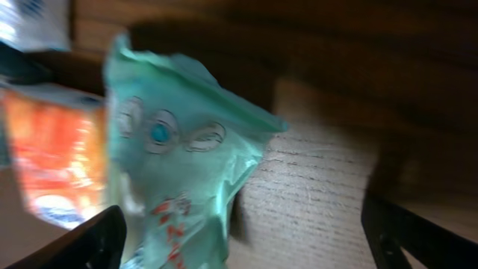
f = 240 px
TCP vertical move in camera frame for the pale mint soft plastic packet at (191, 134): up
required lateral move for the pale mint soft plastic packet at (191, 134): left
